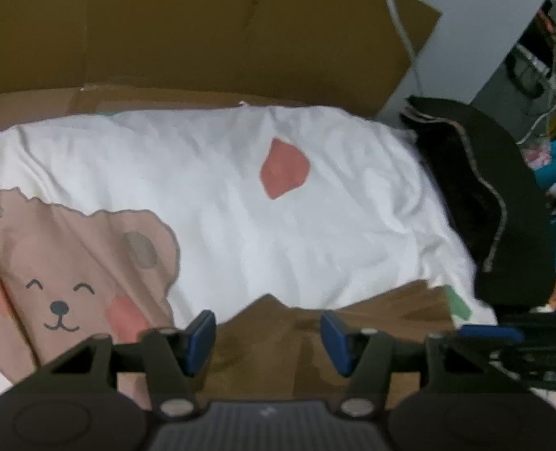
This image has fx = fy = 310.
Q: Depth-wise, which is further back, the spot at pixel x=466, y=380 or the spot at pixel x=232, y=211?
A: The spot at pixel x=232, y=211.
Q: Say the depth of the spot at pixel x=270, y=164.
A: 30.8 cm.
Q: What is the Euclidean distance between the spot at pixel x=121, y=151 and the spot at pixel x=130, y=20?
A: 17.6 cm.
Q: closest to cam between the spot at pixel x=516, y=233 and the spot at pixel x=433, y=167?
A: The spot at pixel x=516, y=233.
